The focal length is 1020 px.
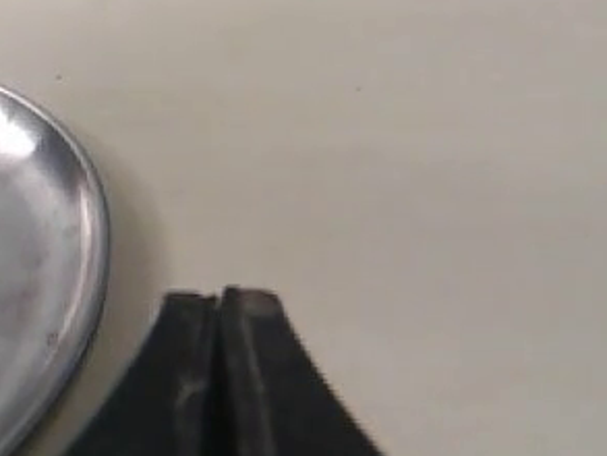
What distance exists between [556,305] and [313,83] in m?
0.15

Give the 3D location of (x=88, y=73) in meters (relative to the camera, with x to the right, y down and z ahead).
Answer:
(-0.097, -0.069, 0.450)

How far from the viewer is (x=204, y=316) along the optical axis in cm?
10.9

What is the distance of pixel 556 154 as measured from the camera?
41.7cm

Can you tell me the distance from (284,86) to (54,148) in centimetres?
11.0

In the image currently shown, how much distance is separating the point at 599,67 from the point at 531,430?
0.655ft

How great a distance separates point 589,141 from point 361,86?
0.10 metres

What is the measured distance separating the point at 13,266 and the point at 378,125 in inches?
6.31

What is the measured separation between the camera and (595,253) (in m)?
0.38

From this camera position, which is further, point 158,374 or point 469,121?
point 469,121

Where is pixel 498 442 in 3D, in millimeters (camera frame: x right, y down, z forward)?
(57, 62, 321)

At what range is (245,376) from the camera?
0.10 metres

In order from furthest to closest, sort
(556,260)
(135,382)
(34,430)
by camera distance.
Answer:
(556,260), (34,430), (135,382)

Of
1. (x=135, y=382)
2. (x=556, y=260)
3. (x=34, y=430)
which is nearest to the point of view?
(x=135, y=382)

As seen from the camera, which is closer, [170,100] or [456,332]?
[456,332]

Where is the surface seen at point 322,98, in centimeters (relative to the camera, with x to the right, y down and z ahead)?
(0.8, -5.6, 44.1)

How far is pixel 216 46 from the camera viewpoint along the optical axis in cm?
46.8

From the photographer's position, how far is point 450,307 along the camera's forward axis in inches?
14.09

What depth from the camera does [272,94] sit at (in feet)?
1.45

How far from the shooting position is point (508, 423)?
0.33 meters

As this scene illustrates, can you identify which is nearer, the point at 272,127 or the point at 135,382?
the point at 135,382

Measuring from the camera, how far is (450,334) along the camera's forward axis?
0.35m

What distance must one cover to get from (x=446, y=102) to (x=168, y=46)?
5.13 inches
